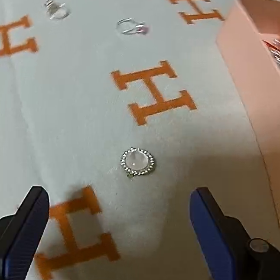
the round rhinestone-rimmed pendant near x=138, y=161 width - 2.2 cm
the round rhinestone-rimmed pendant near x=138, y=161 range from camera - 16.4 cm
